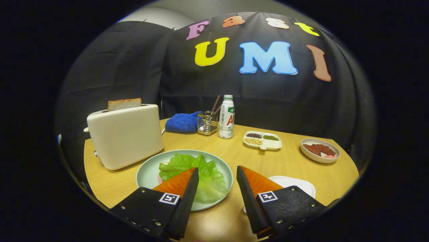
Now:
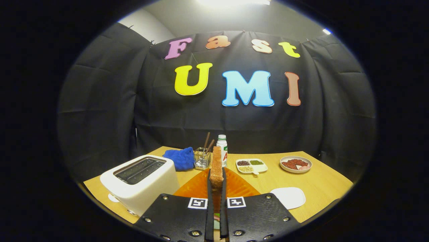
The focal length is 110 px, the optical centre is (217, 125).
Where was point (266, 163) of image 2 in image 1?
[282, 140]
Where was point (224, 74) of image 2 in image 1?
[241, 45]
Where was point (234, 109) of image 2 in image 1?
[252, 76]
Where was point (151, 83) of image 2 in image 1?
[175, 60]
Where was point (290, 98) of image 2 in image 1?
[317, 71]
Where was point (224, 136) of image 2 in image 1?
[230, 95]
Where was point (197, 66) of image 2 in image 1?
[215, 40]
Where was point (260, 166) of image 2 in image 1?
[273, 142]
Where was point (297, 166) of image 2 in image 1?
[322, 154]
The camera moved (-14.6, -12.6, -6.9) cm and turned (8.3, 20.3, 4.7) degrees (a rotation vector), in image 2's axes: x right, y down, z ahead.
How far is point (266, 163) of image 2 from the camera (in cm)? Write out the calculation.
In image 1: (282, 140)
Lens distortion: too large to triangulate
Depth: about 58.5 cm
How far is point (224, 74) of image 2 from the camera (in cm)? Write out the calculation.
In image 1: (241, 45)
Lens distortion: too large to triangulate
Depth: about 70.1 cm
